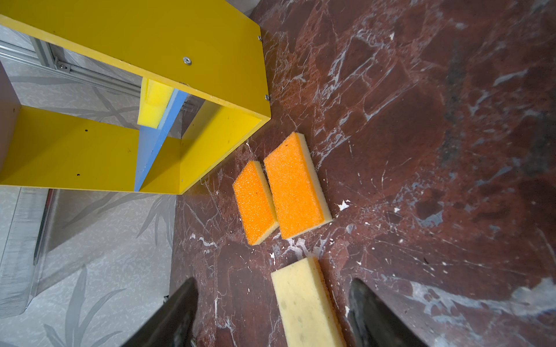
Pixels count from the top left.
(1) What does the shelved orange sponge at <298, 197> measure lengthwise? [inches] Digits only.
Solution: 4.5
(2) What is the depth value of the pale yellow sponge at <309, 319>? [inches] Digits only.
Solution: 8.2
